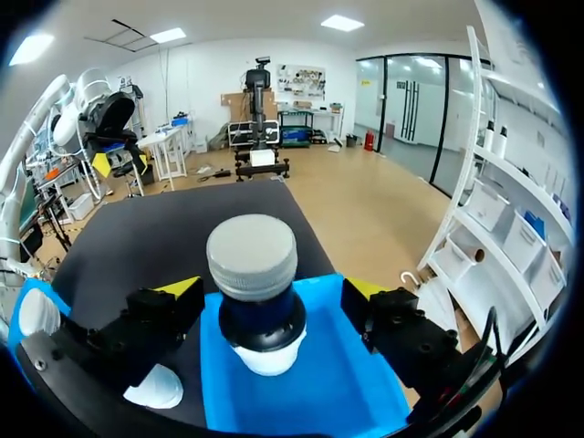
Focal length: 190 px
Point <375, 127> — depth?
A: 191.3 cm
B: 99.7 cm
C: 51.9 cm
D: 367.1 cm
Answer:
D
How much distance lies between point <130, 239> and point <119, 208>, point to point?
A: 21.5 cm
B: 12.8 cm
C: 4.5 cm
D: 7.6 cm
Answer:
A
Estimate the distance from the camera to point <330, 88>.
A: 375.2 cm
B: 218.9 cm
Answer:
A
What's the z-distance of point <231, 230> from the camera?
A: 23.8 cm
B: 14.2 cm
C: 5.0 cm
D: 8.4 cm
Answer:
D
If you measured straight from point <231, 230> to point <152, 252> with a ruler, what would you get?
A: 57.1 cm
B: 36.0 cm
C: 90.7 cm
D: 22.6 cm
Answer:
B
how far away is point <152, 252> from the camera in this shot
A: 33.5 cm
B: 64.1 cm
C: 17.5 cm
Answer:
A
Find the depth of point <336, 64>.
A: 98.1 cm
B: 342.2 cm
C: 183.3 cm
Answer:
B
